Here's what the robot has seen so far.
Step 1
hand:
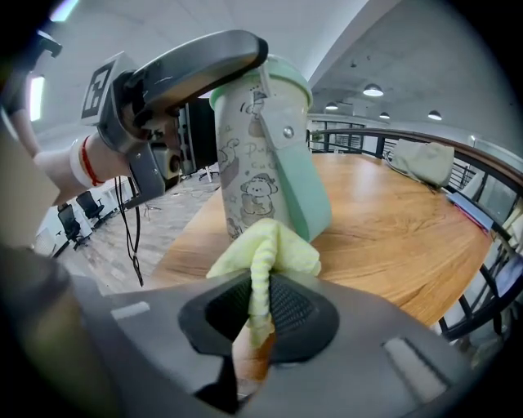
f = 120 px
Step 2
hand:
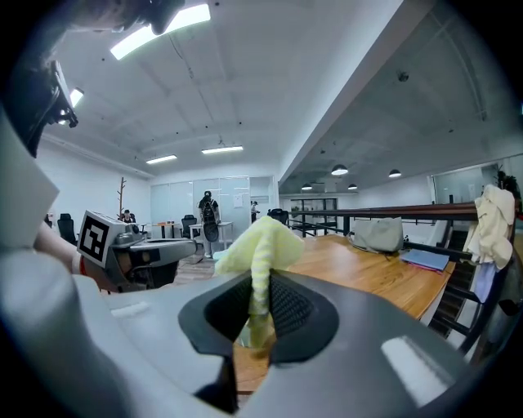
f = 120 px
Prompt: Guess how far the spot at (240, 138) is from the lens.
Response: 3908 millimetres

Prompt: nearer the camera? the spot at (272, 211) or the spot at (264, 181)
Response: the spot at (272, 211)

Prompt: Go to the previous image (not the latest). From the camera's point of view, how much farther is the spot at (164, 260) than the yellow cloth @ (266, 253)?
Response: 66 millimetres

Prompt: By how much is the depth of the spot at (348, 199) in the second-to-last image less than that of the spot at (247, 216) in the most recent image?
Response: 4151 millimetres

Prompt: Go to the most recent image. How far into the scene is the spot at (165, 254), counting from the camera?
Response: 136 millimetres

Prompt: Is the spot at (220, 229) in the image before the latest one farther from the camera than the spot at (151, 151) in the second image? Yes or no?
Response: no

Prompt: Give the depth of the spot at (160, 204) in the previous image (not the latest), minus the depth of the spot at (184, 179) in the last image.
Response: -1982 millimetres

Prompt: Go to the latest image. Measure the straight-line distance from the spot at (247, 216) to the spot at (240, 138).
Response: 2784 millimetres

